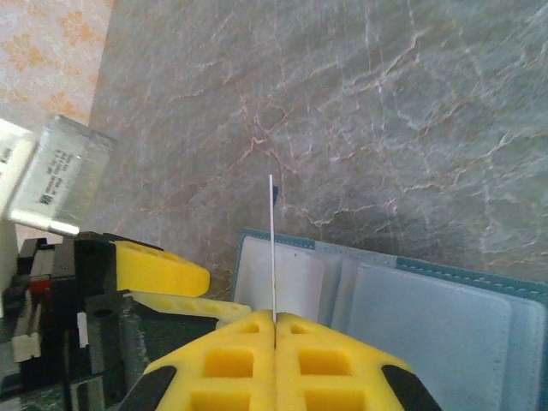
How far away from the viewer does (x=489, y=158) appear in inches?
4.48

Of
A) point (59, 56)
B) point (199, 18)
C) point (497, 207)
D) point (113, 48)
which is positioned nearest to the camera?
point (497, 207)

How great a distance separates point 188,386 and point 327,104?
146mm

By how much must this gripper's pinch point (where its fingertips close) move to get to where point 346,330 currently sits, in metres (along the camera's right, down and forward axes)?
(0.029, 0.020, 0.050)

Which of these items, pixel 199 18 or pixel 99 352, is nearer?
pixel 99 352

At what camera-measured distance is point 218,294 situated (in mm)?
213

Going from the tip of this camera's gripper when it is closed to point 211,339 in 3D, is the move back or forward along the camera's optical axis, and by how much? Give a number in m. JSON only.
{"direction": "back", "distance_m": 0.019}

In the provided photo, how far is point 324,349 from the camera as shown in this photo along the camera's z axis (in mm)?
71

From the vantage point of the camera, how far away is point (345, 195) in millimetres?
155

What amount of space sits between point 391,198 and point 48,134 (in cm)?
13.3

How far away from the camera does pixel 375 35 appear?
15.6 centimetres

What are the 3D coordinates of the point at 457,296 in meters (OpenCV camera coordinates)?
(0.062, 0.032, 0.114)

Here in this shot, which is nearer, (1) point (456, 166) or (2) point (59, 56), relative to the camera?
(1) point (456, 166)

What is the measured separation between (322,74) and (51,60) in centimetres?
58.0

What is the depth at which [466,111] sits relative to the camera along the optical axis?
0.12 metres

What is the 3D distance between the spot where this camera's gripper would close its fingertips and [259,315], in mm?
10

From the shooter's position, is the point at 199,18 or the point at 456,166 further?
the point at 199,18

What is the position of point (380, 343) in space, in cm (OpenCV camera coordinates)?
(4.1, 5.6, 13.2)

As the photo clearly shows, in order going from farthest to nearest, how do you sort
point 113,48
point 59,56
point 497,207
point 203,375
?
point 59,56
point 113,48
point 497,207
point 203,375

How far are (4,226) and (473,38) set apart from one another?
0.19 m

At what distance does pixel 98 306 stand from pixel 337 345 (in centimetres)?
9.4

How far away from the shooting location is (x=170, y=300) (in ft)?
0.46

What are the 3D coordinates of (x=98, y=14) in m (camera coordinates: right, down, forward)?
(-0.320, -0.338, 0.594)

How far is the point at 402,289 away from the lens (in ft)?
0.42

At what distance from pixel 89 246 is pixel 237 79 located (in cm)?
14.4

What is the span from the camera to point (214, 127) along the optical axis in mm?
249

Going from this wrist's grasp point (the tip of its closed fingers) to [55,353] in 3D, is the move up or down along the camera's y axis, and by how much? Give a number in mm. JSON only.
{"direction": "down", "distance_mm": 22}
